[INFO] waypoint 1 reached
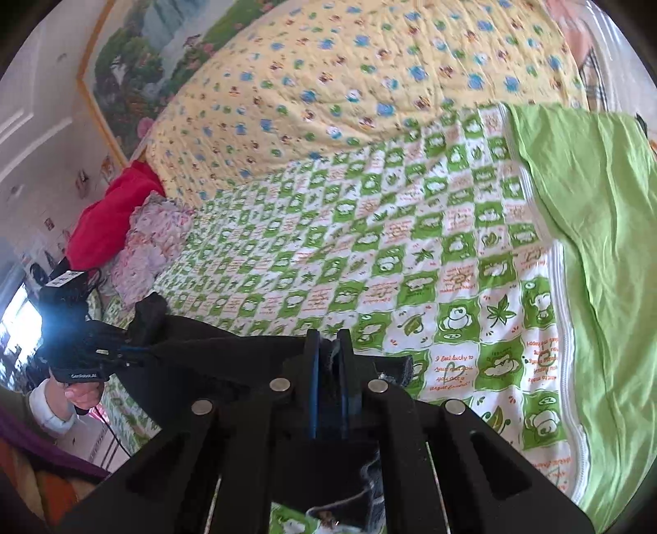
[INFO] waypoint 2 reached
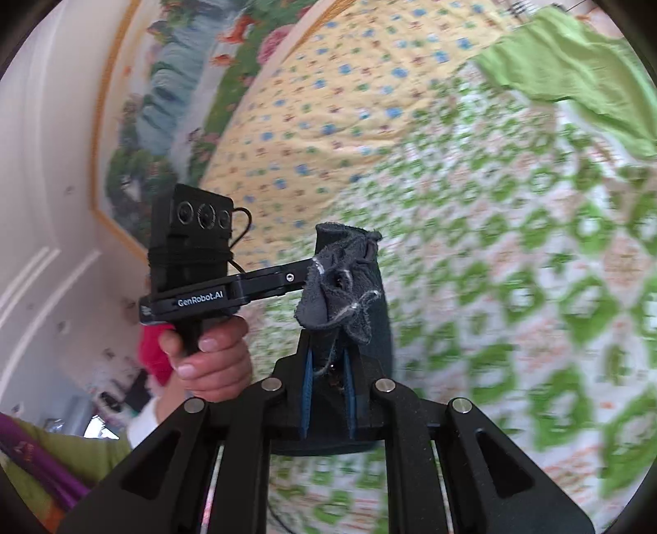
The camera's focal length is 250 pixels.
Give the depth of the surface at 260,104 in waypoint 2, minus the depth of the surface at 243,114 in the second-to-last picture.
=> 8.9 centimetres.
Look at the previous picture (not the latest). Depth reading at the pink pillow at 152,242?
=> 69.5 centimetres.
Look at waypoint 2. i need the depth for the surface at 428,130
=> 43.4 centimetres.
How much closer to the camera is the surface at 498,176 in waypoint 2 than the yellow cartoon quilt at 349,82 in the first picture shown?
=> 15.5 centimetres.
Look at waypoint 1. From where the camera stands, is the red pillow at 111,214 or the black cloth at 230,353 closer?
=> The black cloth.
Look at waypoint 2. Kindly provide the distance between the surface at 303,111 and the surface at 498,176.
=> 49.2 centimetres.
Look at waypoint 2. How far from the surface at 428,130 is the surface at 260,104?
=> 46.7 centimetres.
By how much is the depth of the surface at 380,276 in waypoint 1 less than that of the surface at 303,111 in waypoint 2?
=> 26.6 centimetres.
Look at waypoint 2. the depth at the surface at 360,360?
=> 9.2 centimetres.
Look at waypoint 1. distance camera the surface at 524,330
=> 14.9 centimetres.
